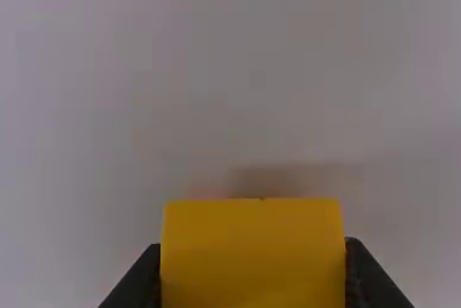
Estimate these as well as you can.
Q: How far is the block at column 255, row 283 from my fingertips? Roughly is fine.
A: 16 mm.
